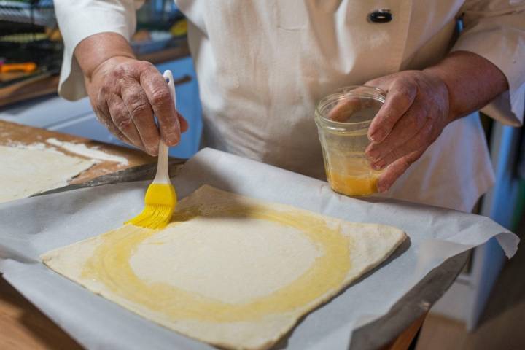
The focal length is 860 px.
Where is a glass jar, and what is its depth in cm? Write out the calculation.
Location: (348, 138)
Opposite edges: (348, 194), (350, 86)
Span in the image = sqrt((350 - 348)^2 + (194 - 86)^2) = 108 px
Real span ≈ 12.1 cm
Distance = focal length * real span / span in the image = 860 * 12.1 / 108 = 96.4 cm
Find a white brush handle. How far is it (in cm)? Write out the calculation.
Location: (162, 146)
Opposite edges: (160, 182), (170, 71)
Span in the image = sqrt((170 - 160)^2 + (182 - 71)^2) = 111 px
Real span ≈ 12.5 cm
Distance = focal length * real span / span in the image = 860 * 12.5 / 111 = 96.8 cm
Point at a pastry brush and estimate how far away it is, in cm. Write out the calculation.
Location: (159, 187)
Opposite edges: (153, 227), (170, 71)
Span in the image = sqrt((170 - 153)^2 + (227 - 71)^2) = 157 px
Real span ≈ 17.5 cm
Distance = focal length * real span / span in the image = 860 * 17.5 / 157 = 95.9 cm
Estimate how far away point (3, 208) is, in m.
0.92
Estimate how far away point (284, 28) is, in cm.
101.8
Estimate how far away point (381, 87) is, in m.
0.96
